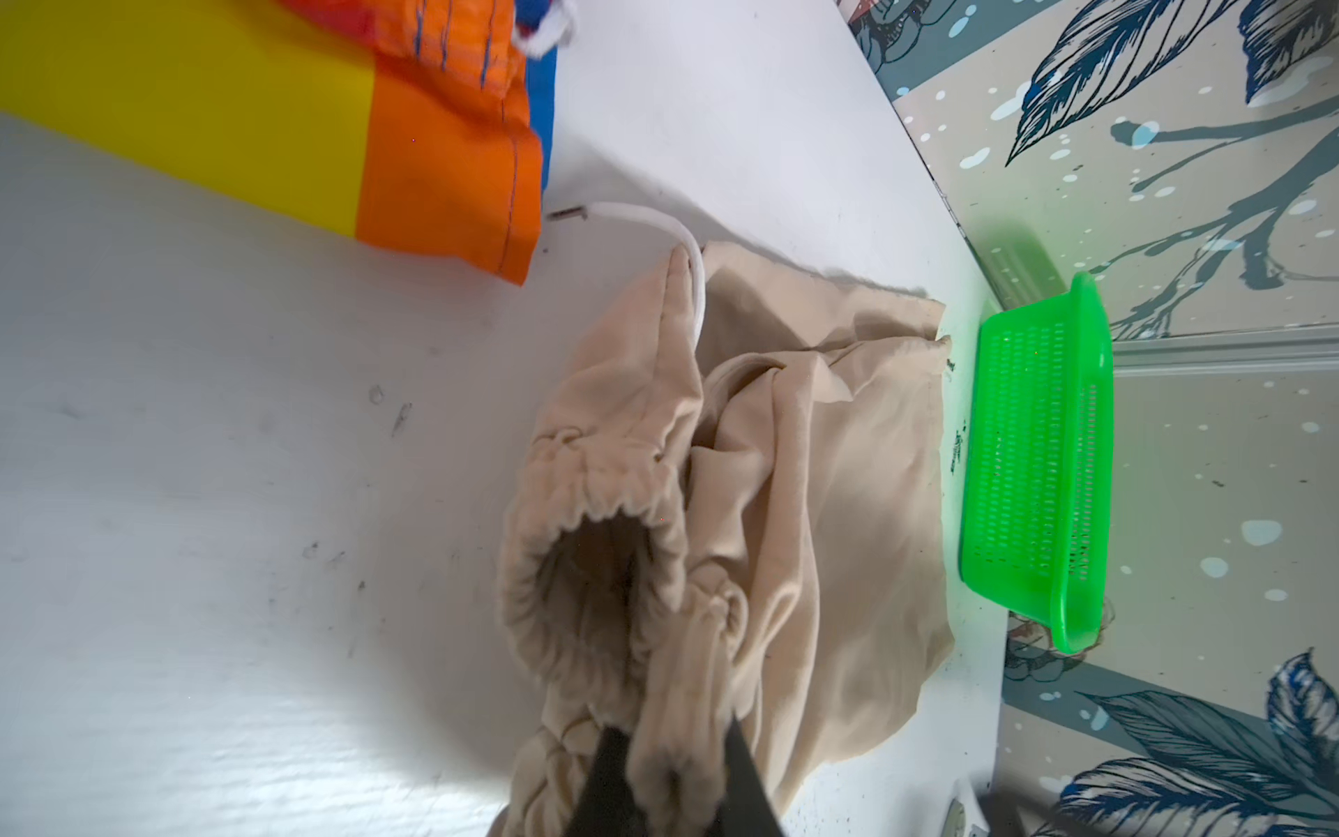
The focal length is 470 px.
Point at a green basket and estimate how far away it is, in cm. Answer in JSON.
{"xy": [1039, 448], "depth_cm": 48.1}
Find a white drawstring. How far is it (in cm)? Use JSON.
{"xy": [621, 210], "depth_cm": 22.1}
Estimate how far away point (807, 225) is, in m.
0.326
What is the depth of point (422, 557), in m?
0.166
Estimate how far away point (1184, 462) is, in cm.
64.3
